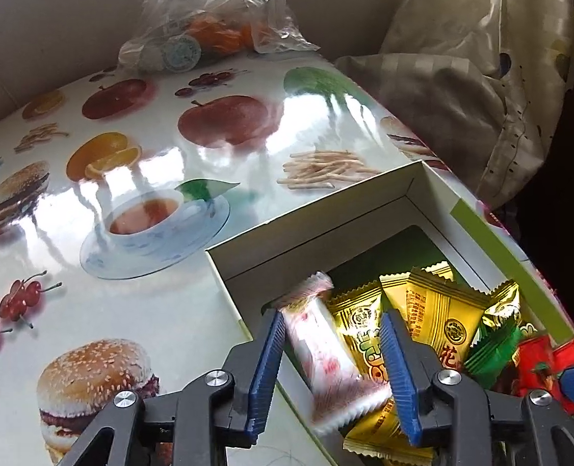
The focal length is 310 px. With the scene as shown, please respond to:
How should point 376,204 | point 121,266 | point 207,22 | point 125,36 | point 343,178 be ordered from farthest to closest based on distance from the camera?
point 125,36
point 207,22
point 343,178
point 376,204
point 121,266

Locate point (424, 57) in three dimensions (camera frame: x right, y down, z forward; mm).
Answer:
(225, -305, 438)

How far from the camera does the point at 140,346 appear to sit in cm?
15.1

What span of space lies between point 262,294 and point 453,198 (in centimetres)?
13.0

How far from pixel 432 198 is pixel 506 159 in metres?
0.378

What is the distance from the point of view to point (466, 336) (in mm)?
119

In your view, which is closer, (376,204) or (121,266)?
(121,266)

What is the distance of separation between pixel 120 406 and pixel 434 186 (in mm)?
201

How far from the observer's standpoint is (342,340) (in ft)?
0.410

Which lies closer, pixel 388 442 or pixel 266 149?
pixel 388 442

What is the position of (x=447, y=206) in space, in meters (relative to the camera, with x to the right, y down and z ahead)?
(0.103, -0.018, 0.182)

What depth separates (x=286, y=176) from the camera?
0.740 ft

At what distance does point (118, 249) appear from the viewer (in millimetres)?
186

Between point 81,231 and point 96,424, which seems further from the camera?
point 81,231

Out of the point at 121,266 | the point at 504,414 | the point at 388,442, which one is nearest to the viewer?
the point at 504,414

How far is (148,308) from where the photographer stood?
0.540ft

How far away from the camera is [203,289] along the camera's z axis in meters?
0.173

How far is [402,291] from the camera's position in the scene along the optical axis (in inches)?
5.20

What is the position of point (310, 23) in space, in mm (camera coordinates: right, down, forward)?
(29, -369, 463)

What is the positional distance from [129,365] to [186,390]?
97 millimetres

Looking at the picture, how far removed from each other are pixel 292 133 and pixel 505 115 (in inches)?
16.72

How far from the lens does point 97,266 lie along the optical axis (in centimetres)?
17.8

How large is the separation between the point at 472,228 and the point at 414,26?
0.501 metres
